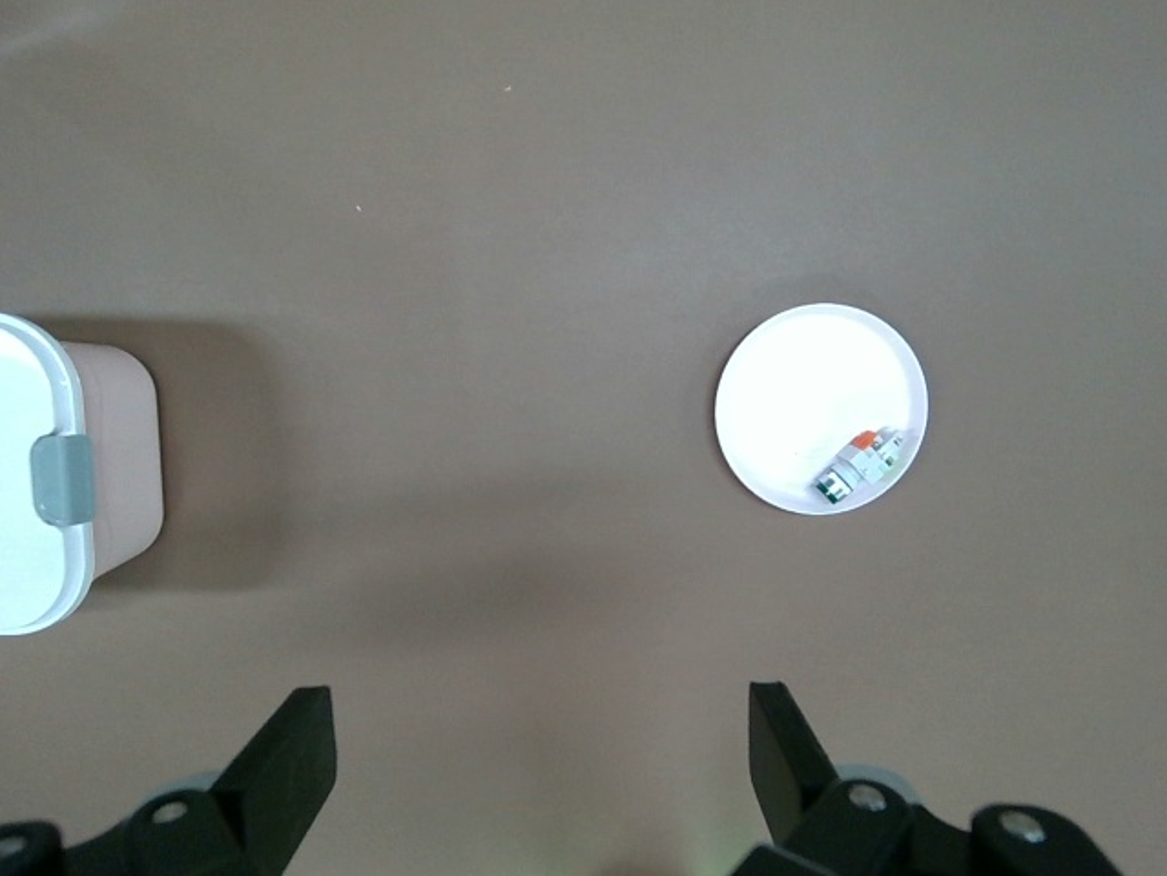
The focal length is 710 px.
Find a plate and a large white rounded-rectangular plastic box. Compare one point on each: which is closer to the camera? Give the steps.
Plate: at (825, 373), depth ≈ 62.6 cm
Large white rounded-rectangular plastic box: at (79, 402), depth ≈ 50.5 cm
Compare the depths: 50.5 < 62.6
Closer: large white rounded-rectangular plastic box
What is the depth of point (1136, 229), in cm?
60.5
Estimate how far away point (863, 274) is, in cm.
61.8
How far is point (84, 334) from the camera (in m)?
0.645
